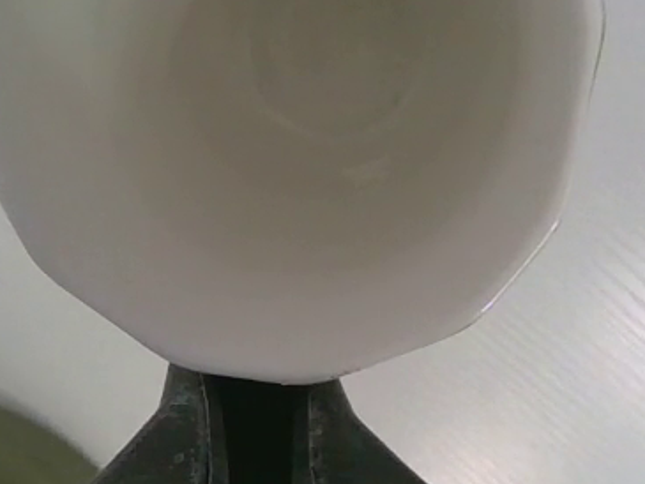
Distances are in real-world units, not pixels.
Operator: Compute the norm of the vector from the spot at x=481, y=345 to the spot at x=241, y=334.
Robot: roughly 6.7 in
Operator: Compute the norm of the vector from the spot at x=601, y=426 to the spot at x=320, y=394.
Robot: roughly 7.2 in
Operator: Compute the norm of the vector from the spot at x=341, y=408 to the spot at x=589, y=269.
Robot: roughly 6.5 in
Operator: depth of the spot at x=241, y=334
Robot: roughly 4.0 in
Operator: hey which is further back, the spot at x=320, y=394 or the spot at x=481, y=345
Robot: the spot at x=481, y=345
